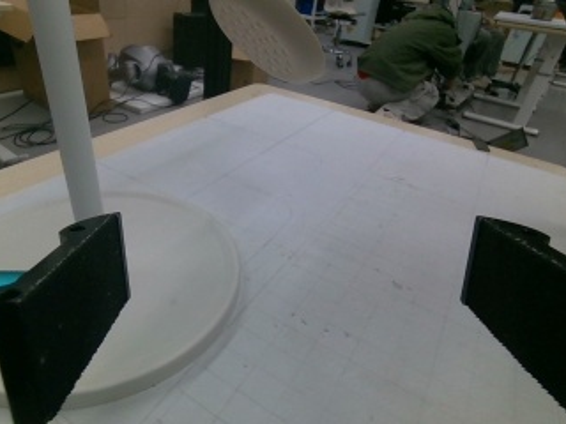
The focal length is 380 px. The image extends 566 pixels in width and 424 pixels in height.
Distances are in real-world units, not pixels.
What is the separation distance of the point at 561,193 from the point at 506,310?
55.5cm

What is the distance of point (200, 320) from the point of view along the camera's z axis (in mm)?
243

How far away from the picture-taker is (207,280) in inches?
10.84

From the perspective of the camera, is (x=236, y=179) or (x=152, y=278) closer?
(x=152, y=278)

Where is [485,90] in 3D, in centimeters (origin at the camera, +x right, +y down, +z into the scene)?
(178.2, -107.3, 350.4)

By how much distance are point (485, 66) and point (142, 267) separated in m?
3.71

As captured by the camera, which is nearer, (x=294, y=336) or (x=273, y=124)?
(x=294, y=336)

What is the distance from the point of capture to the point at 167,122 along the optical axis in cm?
56.1

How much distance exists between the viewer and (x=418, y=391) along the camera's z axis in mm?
237

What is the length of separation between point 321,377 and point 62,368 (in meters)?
0.19

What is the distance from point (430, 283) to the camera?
1.075 ft

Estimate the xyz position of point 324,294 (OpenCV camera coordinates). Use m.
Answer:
(0.031, 0.063, 0.298)

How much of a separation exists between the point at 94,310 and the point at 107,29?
2.39m

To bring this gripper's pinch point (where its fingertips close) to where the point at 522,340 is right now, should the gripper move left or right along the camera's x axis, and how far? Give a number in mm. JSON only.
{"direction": "right", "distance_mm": 41}

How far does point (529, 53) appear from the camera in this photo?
3463mm

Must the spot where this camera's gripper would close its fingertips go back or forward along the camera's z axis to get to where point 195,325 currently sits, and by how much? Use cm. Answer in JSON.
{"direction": "forward", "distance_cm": 12.5}

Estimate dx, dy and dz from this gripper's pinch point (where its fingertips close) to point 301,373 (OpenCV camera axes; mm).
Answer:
(9, 92, 122)

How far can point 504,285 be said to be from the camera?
76 millimetres

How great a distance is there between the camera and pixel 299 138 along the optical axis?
1.878ft

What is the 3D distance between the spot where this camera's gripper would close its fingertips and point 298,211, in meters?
0.28

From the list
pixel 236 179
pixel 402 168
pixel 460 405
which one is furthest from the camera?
pixel 402 168

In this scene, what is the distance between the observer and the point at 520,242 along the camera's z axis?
0.07 metres

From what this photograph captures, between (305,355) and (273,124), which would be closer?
(305,355)

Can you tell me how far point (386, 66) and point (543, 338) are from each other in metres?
2.33

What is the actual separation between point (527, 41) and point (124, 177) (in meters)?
4.02

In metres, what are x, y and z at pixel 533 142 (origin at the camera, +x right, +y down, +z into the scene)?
(1.768, -0.497, 2.834)

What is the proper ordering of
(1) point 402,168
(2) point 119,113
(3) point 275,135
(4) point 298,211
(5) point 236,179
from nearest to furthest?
(4) point 298,211, (5) point 236,179, (1) point 402,168, (3) point 275,135, (2) point 119,113
